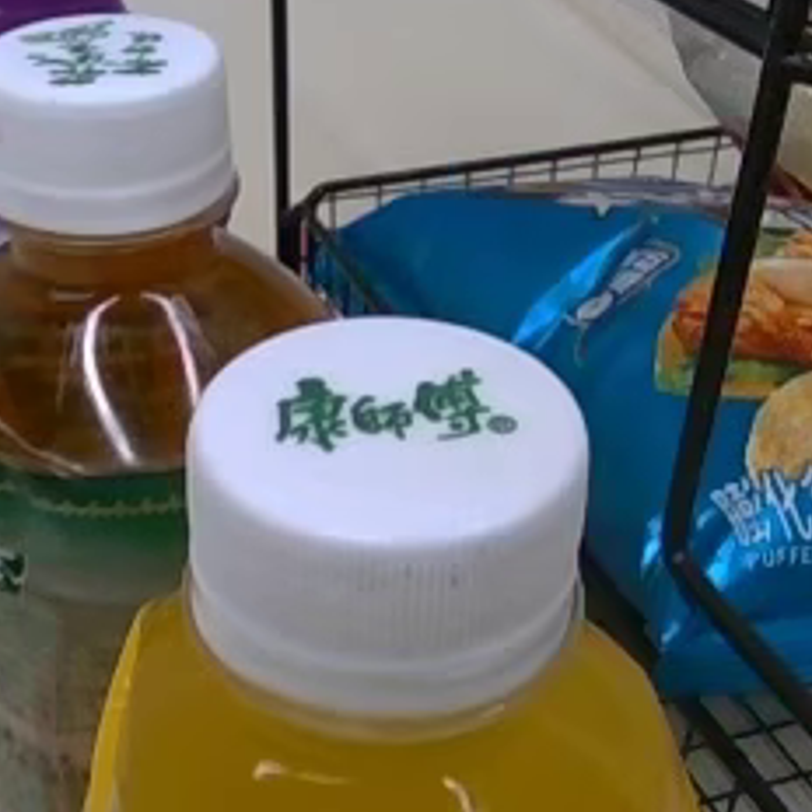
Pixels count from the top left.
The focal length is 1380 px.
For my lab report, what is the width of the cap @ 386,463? 2.9 centimetres.
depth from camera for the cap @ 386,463 10.0 centimetres.
